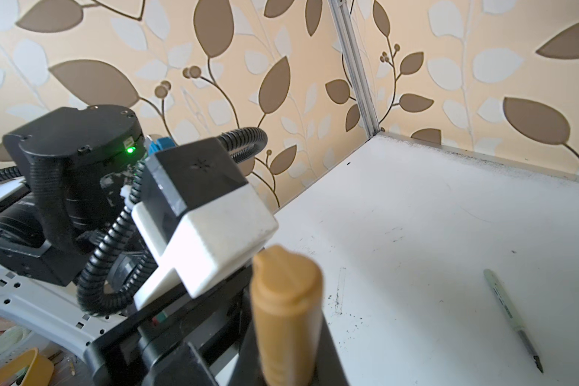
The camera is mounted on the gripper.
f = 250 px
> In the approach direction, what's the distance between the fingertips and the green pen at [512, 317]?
Approximately 0.155 metres.
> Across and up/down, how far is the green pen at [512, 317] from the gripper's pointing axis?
It's 0.298 metres to the right and 0.212 metres down in the gripper's frame.
